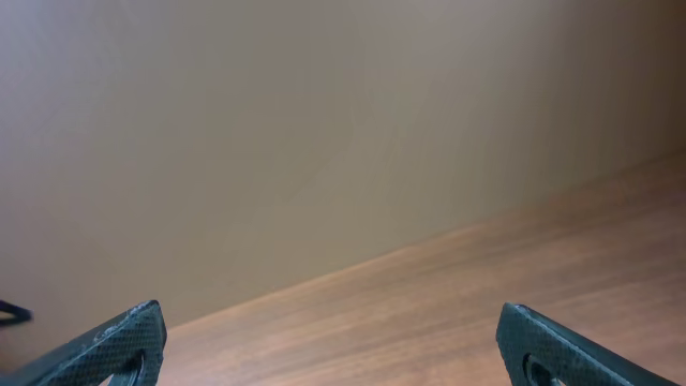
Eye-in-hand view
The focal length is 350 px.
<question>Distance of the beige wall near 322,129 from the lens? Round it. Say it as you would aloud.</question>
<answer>Fifty-nine centimetres.</answer>
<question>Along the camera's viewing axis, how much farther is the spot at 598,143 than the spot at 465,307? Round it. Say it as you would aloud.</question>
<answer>Twelve centimetres.</answer>
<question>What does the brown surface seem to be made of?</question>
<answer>Wood or wood-look material</answer>
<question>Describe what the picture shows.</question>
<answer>Two dark gripper fingers reach in from the bottom corners in front of a blurry brown wood-grain surface and a plain beige wall, with a small dark object at the left edge.</answer>
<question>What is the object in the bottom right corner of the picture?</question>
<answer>It is a dark gripper finger with a textured surface.</answer>
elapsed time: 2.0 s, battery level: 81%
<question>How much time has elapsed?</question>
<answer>The elapsed time is 2.0 s.</answer>
